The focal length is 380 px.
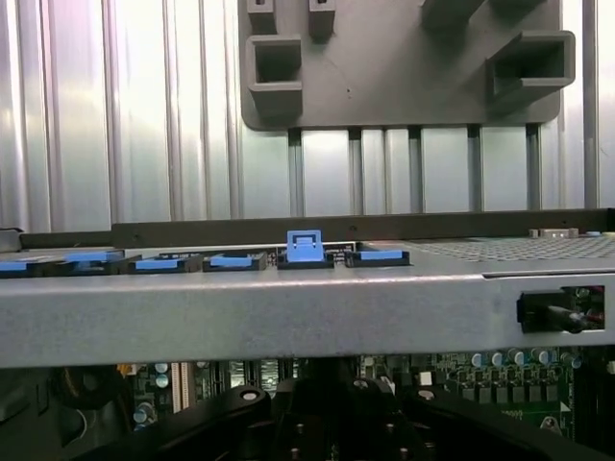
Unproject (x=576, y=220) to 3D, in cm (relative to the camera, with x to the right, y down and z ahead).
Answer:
(16.8, -0.9, 23.4)

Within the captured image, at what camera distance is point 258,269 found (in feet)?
0.332

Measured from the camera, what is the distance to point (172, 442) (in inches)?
3.12

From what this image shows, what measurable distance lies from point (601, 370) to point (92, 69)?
1.215ft

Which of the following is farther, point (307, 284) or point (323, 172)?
point (323, 172)

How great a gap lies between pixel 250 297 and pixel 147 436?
3.8cm

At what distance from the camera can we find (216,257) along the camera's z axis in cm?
10.5

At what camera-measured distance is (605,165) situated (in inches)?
9.92

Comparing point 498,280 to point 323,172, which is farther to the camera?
point 323,172

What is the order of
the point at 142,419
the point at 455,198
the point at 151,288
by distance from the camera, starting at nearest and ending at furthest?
1. the point at 151,288
2. the point at 142,419
3. the point at 455,198

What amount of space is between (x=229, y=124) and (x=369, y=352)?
203mm

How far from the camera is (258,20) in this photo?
8.82 inches

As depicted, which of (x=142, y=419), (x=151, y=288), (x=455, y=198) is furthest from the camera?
(x=455, y=198)

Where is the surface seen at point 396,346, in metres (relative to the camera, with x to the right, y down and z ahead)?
(0.019, 0.024, 0.082)

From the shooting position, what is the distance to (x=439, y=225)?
0.235 metres

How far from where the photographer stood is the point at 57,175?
0.802 ft

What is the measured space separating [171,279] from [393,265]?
0.057 metres

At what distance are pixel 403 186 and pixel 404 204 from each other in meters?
0.012

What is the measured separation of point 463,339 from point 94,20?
28.6 centimetres

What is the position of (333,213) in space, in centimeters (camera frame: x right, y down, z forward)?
(1.8, -1.4, 24.9)

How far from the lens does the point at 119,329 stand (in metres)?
0.080

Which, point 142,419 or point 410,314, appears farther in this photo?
point 142,419

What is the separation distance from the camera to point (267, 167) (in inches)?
9.77
